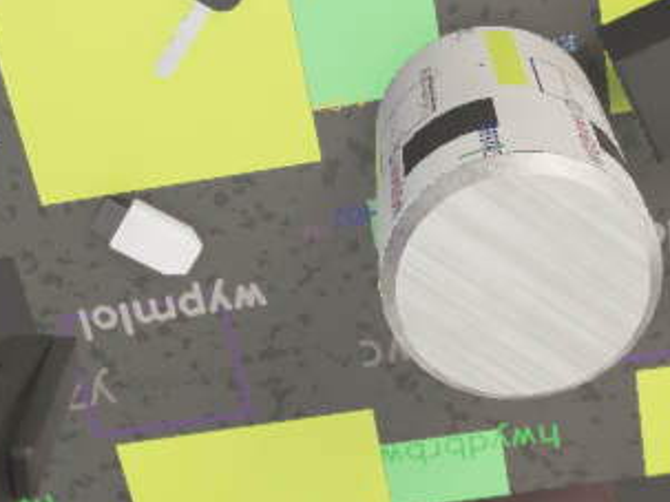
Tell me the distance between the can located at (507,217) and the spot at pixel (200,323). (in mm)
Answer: Somewhere around 175 mm.
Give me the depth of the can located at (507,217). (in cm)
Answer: I'd say 33.5 cm.
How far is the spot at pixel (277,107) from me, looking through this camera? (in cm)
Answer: 44.0 cm from the camera.
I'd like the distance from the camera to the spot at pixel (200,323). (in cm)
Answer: 47.9 cm from the camera.
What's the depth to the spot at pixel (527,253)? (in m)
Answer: 0.340 m or so.
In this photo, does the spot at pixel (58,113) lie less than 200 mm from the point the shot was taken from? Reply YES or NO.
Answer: NO
